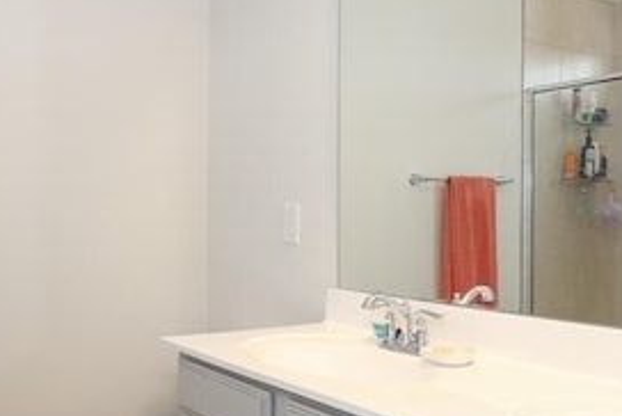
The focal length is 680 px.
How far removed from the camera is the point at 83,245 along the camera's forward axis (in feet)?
7.55

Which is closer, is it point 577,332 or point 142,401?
point 577,332

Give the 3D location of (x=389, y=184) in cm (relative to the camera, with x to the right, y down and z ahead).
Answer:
(20, -6, 191)

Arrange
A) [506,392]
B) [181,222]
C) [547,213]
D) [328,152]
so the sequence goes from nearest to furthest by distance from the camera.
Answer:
[506,392], [547,213], [328,152], [181,222]

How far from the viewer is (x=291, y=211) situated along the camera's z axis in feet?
7.26

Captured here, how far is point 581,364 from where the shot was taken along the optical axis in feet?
4.72

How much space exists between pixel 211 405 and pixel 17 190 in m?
1.09

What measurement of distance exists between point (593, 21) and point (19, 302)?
1.81 meters

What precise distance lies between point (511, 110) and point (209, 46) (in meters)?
1.36

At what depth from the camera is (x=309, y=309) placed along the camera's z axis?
2140 millimetres

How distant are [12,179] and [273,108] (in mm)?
893

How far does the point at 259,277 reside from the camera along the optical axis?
235 centimetres

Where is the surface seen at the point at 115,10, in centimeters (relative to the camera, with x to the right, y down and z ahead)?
(-70, -70, 240)

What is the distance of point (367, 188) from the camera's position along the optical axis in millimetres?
1970

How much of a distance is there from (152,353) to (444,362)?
1284mm

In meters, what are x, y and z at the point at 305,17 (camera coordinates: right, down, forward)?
(-0.03, -0.59, 2.17)

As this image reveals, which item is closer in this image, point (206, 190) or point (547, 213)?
point (547, 213)

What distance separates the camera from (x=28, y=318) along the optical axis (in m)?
2.17

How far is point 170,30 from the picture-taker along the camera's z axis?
2.53 metres

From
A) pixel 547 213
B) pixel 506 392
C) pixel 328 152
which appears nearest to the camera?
pixel 506 392

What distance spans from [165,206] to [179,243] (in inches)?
5.9

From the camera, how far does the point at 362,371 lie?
170 centimetres
